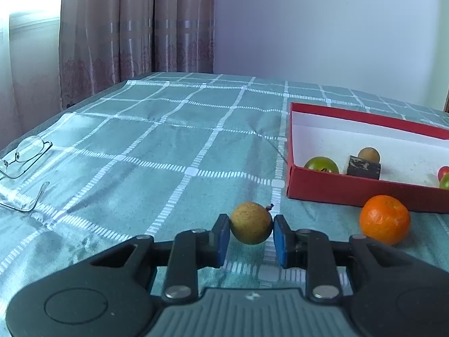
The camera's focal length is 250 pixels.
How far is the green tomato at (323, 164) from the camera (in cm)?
23.4
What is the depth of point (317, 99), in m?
0.502
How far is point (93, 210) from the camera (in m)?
0.181
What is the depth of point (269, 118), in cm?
38.8
